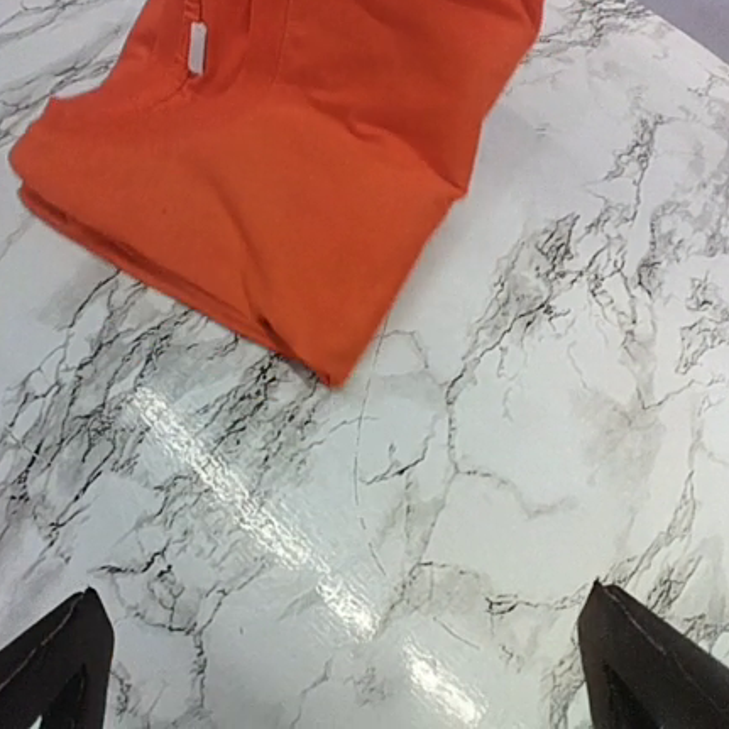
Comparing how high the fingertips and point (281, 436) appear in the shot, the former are lower.
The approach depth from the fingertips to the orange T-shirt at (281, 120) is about 21 cm.
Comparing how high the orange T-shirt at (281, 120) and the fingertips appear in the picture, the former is higher.
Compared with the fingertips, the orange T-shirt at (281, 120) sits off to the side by 3 cm left.
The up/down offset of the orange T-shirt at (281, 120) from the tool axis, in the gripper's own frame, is 7 cm up.
